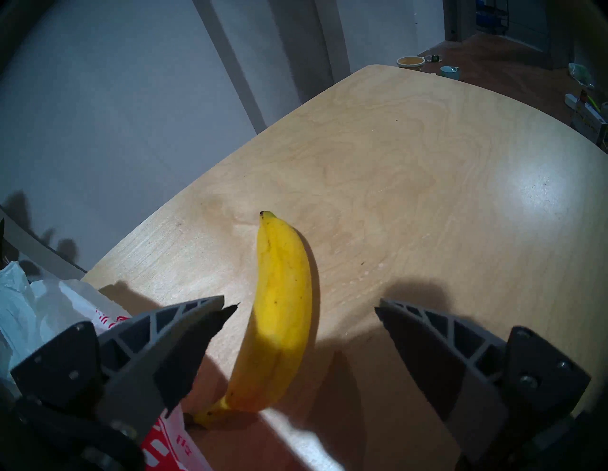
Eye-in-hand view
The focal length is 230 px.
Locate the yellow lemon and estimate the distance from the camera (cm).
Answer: No yellow lemon in view, so I can't say.
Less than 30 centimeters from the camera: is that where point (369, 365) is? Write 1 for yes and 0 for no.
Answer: 1
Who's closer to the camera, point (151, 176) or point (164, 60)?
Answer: point (164, 60)
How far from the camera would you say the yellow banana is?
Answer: 12.1 centimeters
